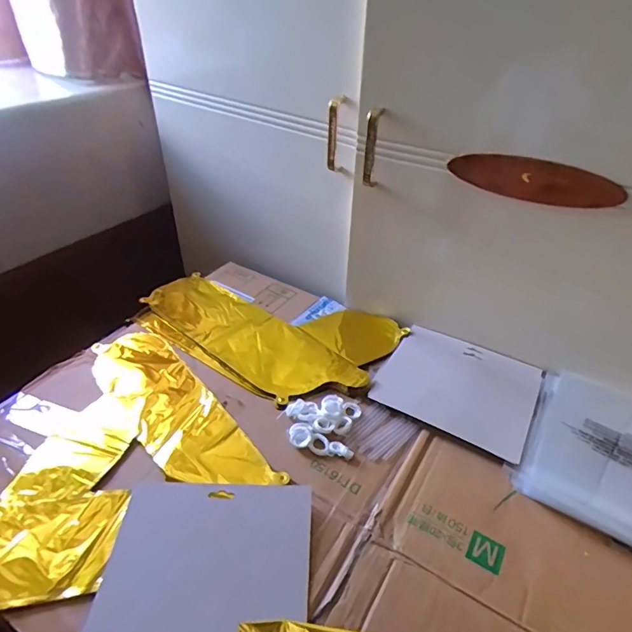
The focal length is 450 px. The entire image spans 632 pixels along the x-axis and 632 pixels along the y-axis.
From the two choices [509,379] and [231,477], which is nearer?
[231,477]

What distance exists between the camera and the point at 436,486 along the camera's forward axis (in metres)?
0.519

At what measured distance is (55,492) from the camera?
49.7 centimetres

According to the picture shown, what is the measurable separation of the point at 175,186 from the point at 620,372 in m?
0.961

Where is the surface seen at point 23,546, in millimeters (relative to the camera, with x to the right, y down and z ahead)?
(-290, 228, 449)

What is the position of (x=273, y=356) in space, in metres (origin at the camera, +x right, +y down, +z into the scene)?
(-0.063, 0.061, 0.679)

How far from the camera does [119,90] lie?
105.0 centimetres

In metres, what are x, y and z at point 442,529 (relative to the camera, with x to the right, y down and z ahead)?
(0.133, 0.226, 0.479)

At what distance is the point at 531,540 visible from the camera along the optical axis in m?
0.474

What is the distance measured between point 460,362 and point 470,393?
58 millimetres

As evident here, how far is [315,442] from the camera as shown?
0.553 meters

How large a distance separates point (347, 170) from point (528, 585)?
57.0cm

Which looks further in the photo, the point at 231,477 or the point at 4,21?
the point at 4,21

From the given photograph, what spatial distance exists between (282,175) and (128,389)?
2.919 feet

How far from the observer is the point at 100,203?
48.34 inches

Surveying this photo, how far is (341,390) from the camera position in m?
0.625

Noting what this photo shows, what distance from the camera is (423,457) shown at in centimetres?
55.1

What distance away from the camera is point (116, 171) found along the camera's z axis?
3.911ft

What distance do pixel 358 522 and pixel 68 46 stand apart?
48.16 inches

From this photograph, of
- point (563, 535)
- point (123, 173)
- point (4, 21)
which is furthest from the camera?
point (4, 21)

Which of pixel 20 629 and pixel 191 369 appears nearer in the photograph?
pixel 20 629

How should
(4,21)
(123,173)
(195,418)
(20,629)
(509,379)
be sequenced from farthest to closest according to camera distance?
(4,21)
(123,173)
(509,379)
(195,418)
(20,629)

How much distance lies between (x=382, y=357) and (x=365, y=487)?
0.704 feet
